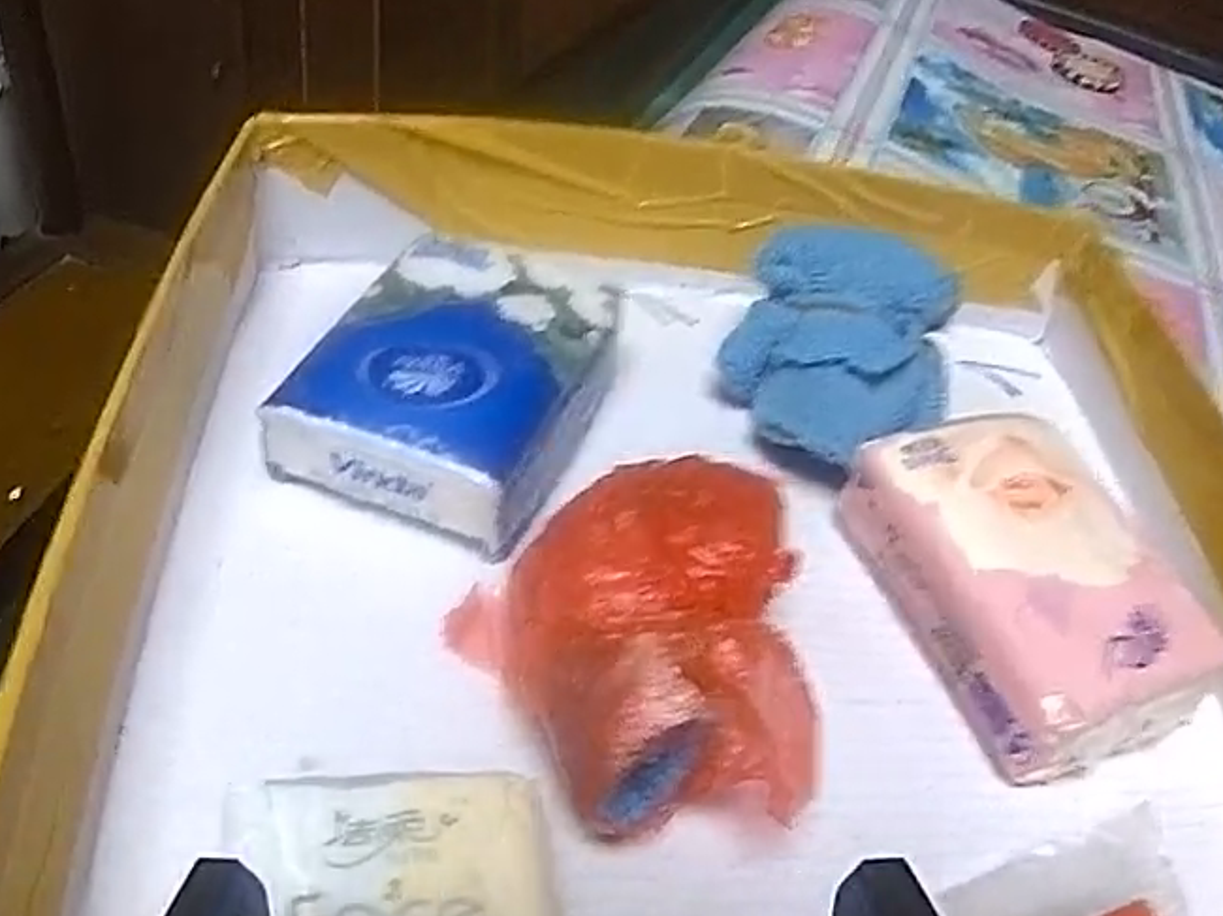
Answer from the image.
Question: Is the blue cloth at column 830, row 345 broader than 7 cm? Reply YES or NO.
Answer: NO

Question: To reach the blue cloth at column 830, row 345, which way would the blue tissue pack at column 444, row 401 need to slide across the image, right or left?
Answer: right

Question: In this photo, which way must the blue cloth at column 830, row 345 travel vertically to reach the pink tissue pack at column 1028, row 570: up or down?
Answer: down

